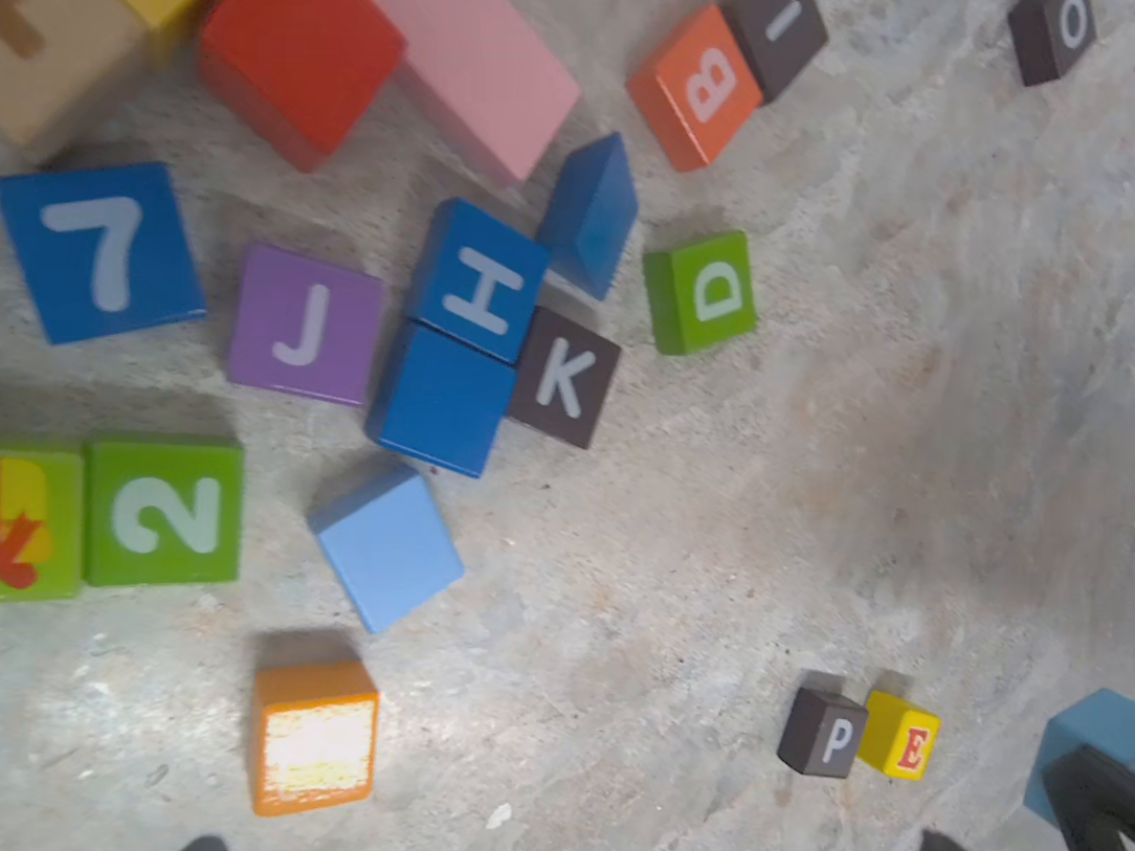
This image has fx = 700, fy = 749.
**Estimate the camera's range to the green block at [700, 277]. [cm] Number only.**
20.9

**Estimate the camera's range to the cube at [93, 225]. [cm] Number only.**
13.5

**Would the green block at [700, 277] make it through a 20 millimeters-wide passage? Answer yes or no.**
no

